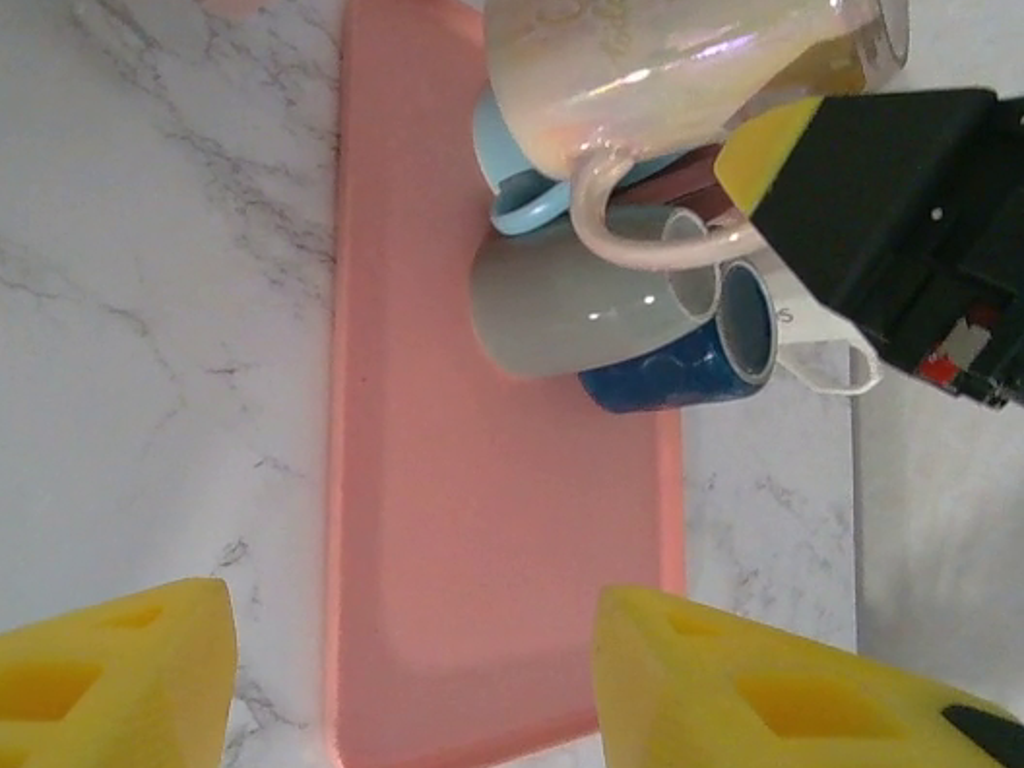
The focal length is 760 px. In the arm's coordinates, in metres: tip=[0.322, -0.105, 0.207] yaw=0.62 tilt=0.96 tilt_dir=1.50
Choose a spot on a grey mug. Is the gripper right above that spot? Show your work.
Grey mug: at (576, 301)
Going straight down, the gripper lands at: (4, 549)
Offset right in the image ~ 0.217 m
Offset up in the image ~ 0.110 m
Image right, in the arm's axes = (cos(yaw), sin(yaw)) = (cos(0.62), sin(0.62)) = (0.814, 0.581)
Image up, in the arm's axes = (-sin(yaw), cos(yaw)) = (-0.581, 0.814)
Move = offset right * image right + offset up * image up = 0.217 * (0.814, 0.581) + 0.110 * (-0.581, 0.814) = (0.113, 0.216) m
New position = tip + move = (0.322, -0.105) + (0.113, 0.216) = (0.435, 0.111) m
Distance to move = sqrt(0.113**2 + 0.216**2) = 0.244 m
Lined up (within 0.02 m)? 0.244 >= 0.02, so no
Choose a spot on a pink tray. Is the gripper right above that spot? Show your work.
Pink tray: at (470, 563)
Going straight down, the gripper lands at: (4, 549)
Offset right in the image ~ 0.208 m
Offset up in the image ~ -0.011 m
Image right, in the arm's axes = (cos(yaw), sin(yaw)) = (cos(0.62), sin(0.62)) = (0.814, 0.581)
Image up, in the arm's axes = (-sin(yaw), cos(yaw)) = (-0.581, 0.814)
Move = offset right * image right + offset up * image up = 0.208 * (0.814, 0.581) + (-0.011) * (-0.581, 0.814) = (0.176, 0.112) m
New position = tip + move = (0.322, -0.105) + (0.176, 0.112) = (0.498, 0.007) m
Distance to move = sqrt(0.176**2 + 0.112**2) = 0.209 m
Lined up (within 0.02 m)? 0.209 >= 0.02, so no
